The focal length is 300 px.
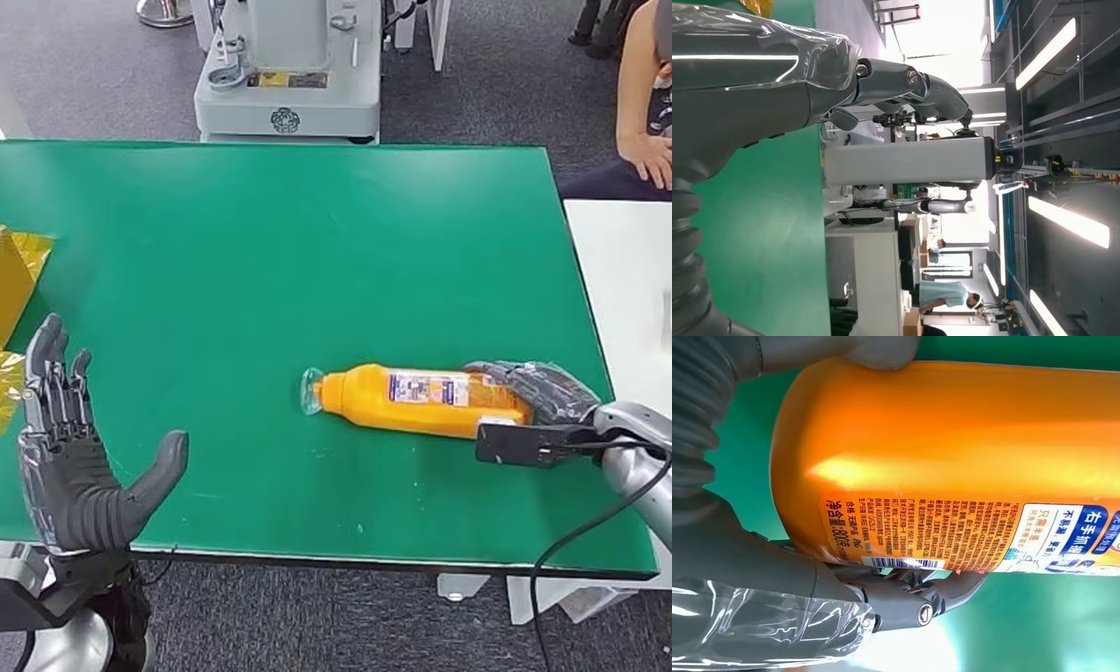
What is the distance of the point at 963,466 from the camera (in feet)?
0.387

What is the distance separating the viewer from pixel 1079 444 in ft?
0.378

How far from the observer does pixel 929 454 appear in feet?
0.387

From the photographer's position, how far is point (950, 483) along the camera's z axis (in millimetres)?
120

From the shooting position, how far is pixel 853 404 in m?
0.121

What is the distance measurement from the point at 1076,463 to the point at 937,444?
2.11 inches

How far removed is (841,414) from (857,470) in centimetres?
2.3

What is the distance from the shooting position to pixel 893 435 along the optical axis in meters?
0.119

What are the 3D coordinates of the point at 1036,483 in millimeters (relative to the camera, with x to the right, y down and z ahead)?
(55, -8, 119)

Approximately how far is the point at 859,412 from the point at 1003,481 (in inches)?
2.49

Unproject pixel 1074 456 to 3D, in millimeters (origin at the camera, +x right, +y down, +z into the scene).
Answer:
(69, -18, 116)

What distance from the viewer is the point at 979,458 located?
117 millimetres

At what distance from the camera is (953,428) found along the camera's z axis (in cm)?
11.8

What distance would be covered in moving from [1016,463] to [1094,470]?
0.030 meters

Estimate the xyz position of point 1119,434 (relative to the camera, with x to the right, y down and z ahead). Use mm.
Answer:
(85, -26, 115)

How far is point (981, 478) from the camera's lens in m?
0.119

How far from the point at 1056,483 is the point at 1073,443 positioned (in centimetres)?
1.6
